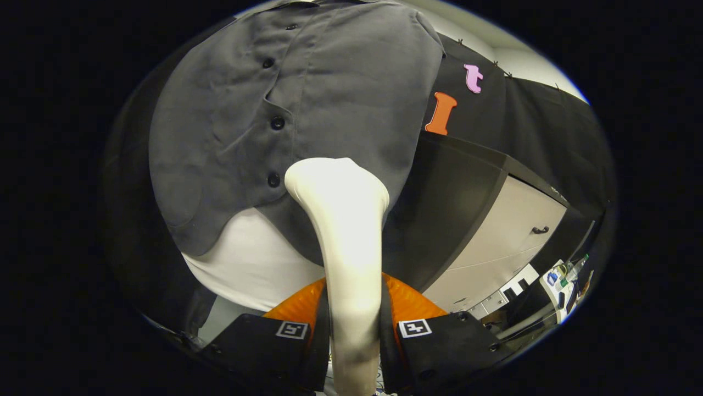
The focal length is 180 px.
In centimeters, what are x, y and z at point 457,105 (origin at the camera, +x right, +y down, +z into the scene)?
(69.2, -74.7, 89.1)

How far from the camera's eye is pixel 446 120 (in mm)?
955

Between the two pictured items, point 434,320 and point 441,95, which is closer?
point 434,320

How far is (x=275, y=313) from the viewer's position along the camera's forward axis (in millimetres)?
71

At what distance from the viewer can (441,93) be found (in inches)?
33.17

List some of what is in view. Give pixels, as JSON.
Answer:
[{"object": "white garment steamer", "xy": [345, 231]}, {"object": "white underlayer", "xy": [250, 264]}, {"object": "cabinet", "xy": [510, 236]}, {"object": "dark grey buttoned shirt", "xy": [307, 104]}, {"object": "bottle", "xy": [573, 269]}]

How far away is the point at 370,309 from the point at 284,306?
0.05 metres

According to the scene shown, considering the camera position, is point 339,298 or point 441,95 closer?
point 339,298

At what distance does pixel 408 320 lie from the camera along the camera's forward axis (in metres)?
0.07

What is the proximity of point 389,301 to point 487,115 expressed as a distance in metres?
1.56

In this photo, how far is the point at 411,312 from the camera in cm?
7.5

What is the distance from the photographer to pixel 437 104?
890mm

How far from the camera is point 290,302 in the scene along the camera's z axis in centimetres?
8.5

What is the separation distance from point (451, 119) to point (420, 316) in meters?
1.28

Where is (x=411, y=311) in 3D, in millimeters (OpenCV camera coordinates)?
(31, 71, 76)

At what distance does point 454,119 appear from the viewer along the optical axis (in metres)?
0.95

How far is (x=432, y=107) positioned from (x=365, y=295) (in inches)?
47.18
